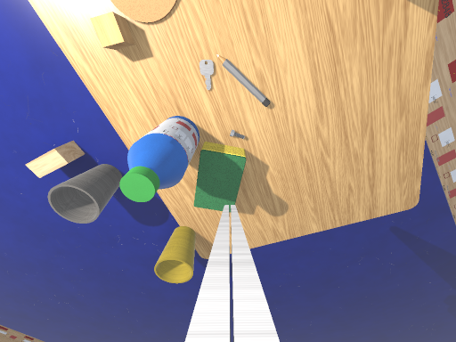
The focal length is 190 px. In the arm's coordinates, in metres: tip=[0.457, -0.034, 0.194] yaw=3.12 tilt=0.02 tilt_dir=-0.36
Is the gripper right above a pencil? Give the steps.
Pencil: pixel (244, 80)
Where the gripper would land: (231, 118)
Gap right in the image ≈ 0.018 m
Gap up in the image ≈ 0.052 m
Image right, in the arm's axes = (cos(yaw), sin(yaw)) = (cos(3.12), sin(3.12)) = (-1.000, 0.022)
Image up, in the arm's axes = (-sin(yaw), cos(yaw)) = (-0.022, -1.000)
Move = gap right × image right + gap up × image up = 0.018 × (-1.000, 0.022) + 0.052 × (-0.022, -1.000) = (-0.019, -0.052) m
New position = tip + move = (0.457, -0.034) + (-0.019, -0.052) = (0.438, -0.086) m
Distance to move = √((-0.019)² + (-0.052)²) = 0.055 m
Lined up (within 0.02 m)? 0.055 ≥ 0.02, so no
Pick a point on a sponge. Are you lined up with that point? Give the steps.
Sponge: pixel (219, 175)
Where the gripper would land: (231, 118)
Gap right in the image ≈ -0.017 m
Gap up in the image ≈ -0.075 m
Image right, in the arm's axes = (cos(yaw), sin(yaw)) = (cos(3.12), sin(3.12)) = (-1.000, 0.022)
Image up, in the arm's axes = (-sin(yaw), cos(yaw)) = (-0.022, -1.000)
Move = gap right × image right + gap up × image up = -0.017 × (-1.000, 0.022) + (-0.075) × (-0.022, -1.000) = (0.019, 0.075) m
New position = tip + move = (0.457, -0.034) + (0.019, 0.075) = (0.476, 0.041) m
Distance to move = √(0.019² + 0.075²) = 0.077 m
Lined up (within 0.02 m)? 0.077 ≥ 0.02, so no
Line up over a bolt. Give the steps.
Bolt: pixel (236, 134)
Where the gripper would land: (231, 118)
Gap right in the image ≈ 0.008 m
Gap up in the image ≈ -0.023 m
Image right, in the arm's axes = (cos(yaw), sin(yaw)) = (cos(3.12), sin(3.12)) = (-1.000, 0.022)
Image up, in the arm's axes = (-sin(yaw), cos(yaw)) = (-0.022, -1.000)
Move = gap right × image right + gap up × image up = 0.008 × (-1.000, 0.022) + (-0.023) × (-0.022, -1.000) = (-0.007, 0.023) m
New position = tip + move = (0.457, -0.034) + (-0.007, 0.023) = (0.450, -0.011) m
Distance to move = √((-0.007)² + 0.023²) = 0.024 m
Lined up before the move (within 0.02 m)? 0.024 ≥ 0.02, so no
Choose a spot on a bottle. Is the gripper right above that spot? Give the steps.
Bottle: pixel (159, 158)
Where the gripper would land: (231, 118)
Gap right in the image ≈ -0.068 m
Gap up in the image ≈ -0.009 m
Image right, in the arm's axes = (cos(yaw), sin(yaw)) = (cos(3.12), sin(3.12)) = (-1.000, 0.022)
Image up, in the arm's axes = (-sin(yaw), cos(yaw)) = (-0.022, -1.000)
Move = gap right × image right + gap up × image up = -0.068 × (-1.000, 0.022) + (-0.009) × (-0.022, -1.000) = (0.068, 0.008) m
New position = tip + move = (0.457, -0.034) + (0.068, 0.008) = (0.525, -0.026) m
Distance to move = √(0.068² + 0.008²) = 0.068 m
Lined up (within 0.02 m)? 0.068 ≥ 0.02, so no
